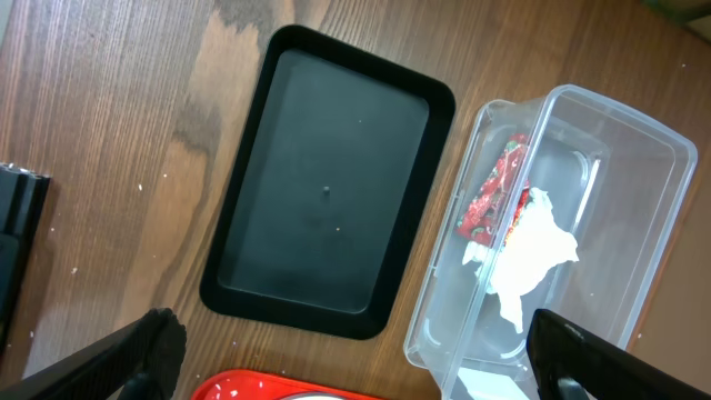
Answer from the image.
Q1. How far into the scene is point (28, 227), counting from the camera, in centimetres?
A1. about 30.8 centimetres

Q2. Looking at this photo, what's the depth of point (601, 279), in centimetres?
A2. about 40.6 centimetres

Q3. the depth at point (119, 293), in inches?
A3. about 13.4 inches

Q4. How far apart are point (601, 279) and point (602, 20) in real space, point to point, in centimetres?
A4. about 30.6 centimetres

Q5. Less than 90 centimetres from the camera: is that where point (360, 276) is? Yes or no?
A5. yes

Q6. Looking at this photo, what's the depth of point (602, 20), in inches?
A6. about 16.8 inches

